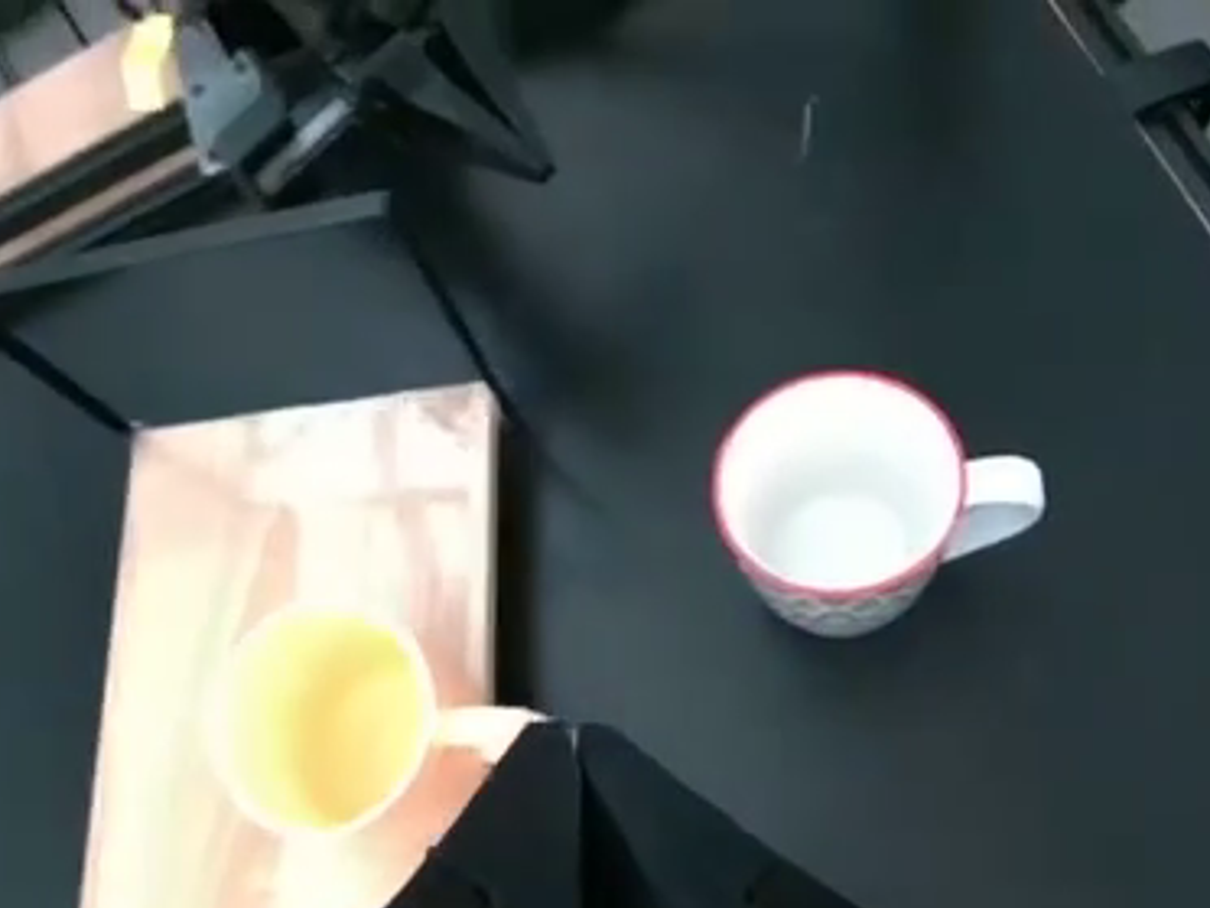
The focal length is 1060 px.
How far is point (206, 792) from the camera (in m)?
0.486
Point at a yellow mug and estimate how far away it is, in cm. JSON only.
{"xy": [326, 730], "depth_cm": 40.1}
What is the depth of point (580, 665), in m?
0.492
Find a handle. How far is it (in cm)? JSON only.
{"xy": [1006, 489], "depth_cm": 36.0}
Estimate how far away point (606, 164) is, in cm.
56.6
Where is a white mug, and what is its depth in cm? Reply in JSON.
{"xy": [853, 499], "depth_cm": 37.0}
